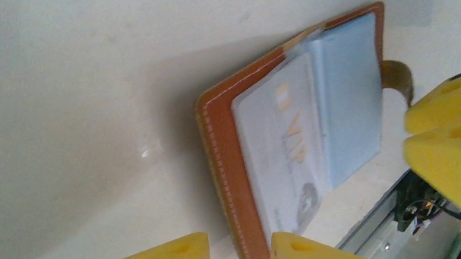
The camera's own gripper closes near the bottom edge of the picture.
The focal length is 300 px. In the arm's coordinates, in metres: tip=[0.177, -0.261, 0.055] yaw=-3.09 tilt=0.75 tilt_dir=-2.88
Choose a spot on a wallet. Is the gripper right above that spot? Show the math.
Wallet: pixel (215, 117)
Where the gripper would land: (171, 198)
Gap right in the picture ≈ 0.012 m
Gap up in the picture ≈ 0.035 m
Picture right, in the arm's axes = (cos(yaw), sin(yaw)) = (cos(-3.09), sin(-3.09)) = (-0.999, -0.052)
Picture up, in the arm's axes = (-sin(yaw), cos(yaw)) = (0.052, -0.999)
Move = gap right × picture right + gap up × picture up = 0.012 × (-0.999, -0.052) + 0.035 × (0.052, -0.999) = (-0.010, -0.036) m
Goal = tip + move = (0.177, -0.261) + (-0.010, -0.036) = (0.167, -0.297) m
Distance to move = √((-0.010)² + (-0.036)²) = 0.037 m
Lined up (within 0.02 m)? 0.037 ≥ 0.02, so no
